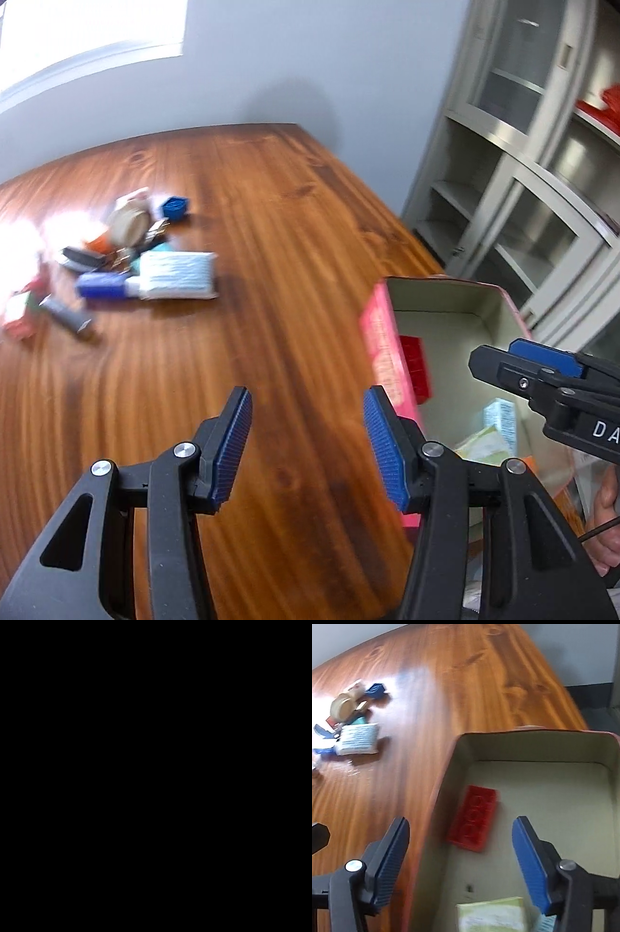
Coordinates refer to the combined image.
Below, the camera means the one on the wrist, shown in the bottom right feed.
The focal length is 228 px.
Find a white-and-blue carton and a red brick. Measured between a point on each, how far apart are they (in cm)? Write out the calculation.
White-and-blue carton: pixel (544, 926), depth ≈ 13.8 cm
Red brick: pixel (474, 823), depth ≈ 21.6 cm
Gap across the image ≈ 9.0 cm
Depth gap = 21.6 - 13.8 = 7.8 cm
Straight-line distance = sqrt(gap across the image^2 + depth gap^2) = sqrt(9.0^2 + 7.8^2) = 11.9 cm
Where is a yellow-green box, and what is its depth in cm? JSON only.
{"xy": [492, 924], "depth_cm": 13.7}
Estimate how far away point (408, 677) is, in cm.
46.4
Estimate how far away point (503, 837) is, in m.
0.22
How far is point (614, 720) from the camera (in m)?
1.11
